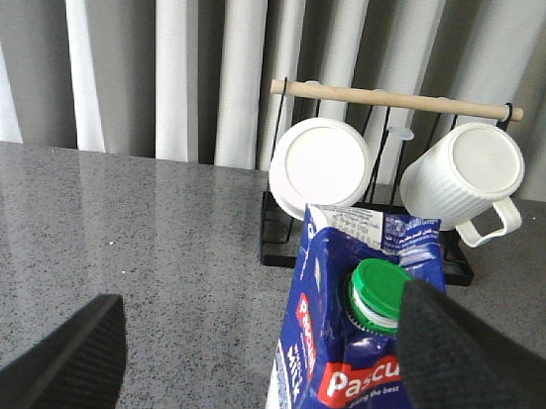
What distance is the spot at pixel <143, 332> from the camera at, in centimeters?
approx. 41.4 cm

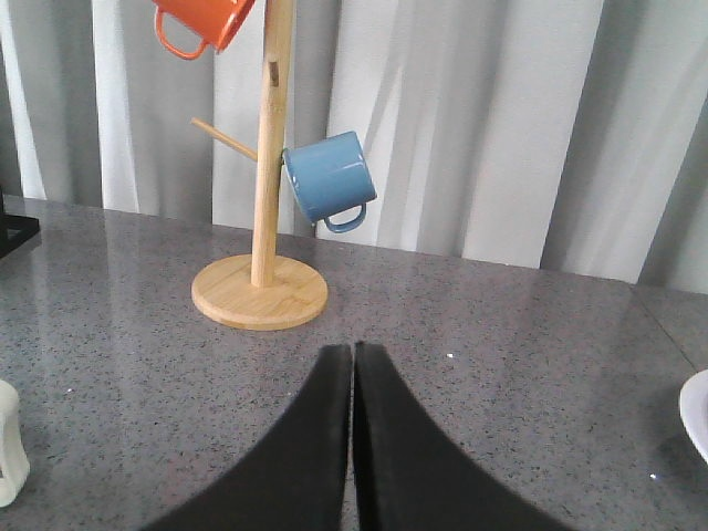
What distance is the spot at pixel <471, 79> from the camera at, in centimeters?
approx. 59.8 cm

